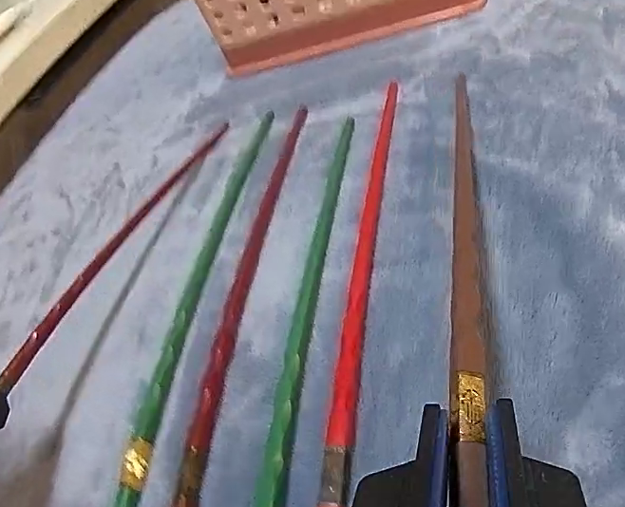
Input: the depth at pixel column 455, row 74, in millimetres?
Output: 286 millimetres
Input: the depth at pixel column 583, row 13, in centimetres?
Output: 28.4 centimetres
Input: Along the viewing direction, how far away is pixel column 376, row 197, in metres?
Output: 0.243 metres
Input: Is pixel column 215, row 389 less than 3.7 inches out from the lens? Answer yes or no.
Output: No
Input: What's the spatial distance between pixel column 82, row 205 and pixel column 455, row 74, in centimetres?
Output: 25.3 centimetres
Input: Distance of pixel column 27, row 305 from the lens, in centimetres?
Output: 32.9 centimetres
